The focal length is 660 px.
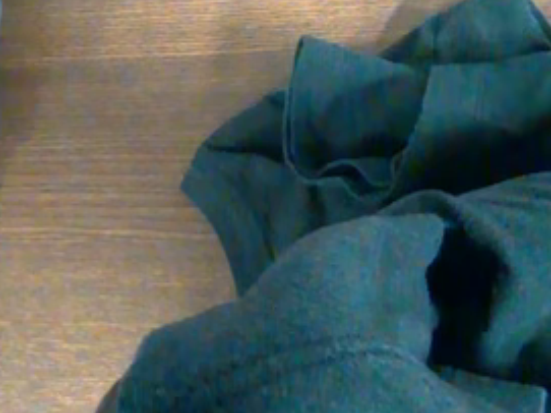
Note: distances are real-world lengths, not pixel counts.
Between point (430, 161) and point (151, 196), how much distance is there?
5.65 inches

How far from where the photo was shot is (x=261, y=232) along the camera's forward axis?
331 mm

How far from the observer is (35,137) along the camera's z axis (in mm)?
359

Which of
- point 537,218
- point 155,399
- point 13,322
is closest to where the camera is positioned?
point 155,399

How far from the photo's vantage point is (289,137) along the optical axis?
31.5cm

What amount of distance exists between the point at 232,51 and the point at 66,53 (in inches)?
3.84

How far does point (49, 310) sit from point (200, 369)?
0.287m

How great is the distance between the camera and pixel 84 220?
35.0 cm

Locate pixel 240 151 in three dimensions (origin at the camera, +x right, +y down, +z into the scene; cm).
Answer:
(-1.9, -2.8, 34.3)

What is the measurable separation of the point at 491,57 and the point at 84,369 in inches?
9.88

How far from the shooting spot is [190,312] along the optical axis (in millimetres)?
341

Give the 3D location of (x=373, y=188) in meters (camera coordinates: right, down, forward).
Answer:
(0.042, -0.008, 0.304)

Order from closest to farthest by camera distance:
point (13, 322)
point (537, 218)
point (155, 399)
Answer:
1. point (155, 399)
2. point (537, 218)
3. point (13, 322)

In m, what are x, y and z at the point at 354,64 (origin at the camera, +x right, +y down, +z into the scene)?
(0.035, -0.065, 0.306)

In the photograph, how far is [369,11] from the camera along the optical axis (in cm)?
36.6

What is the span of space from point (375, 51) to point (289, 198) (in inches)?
3.86

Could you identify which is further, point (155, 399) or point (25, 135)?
point (25, 135)

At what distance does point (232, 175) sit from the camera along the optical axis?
341 mm

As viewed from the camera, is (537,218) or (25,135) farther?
(25,135)

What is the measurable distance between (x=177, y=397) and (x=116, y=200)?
0.938 feet

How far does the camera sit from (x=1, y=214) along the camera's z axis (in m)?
0.351

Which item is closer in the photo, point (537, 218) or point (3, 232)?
point (537, 218)

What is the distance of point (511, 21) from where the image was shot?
1.065ft
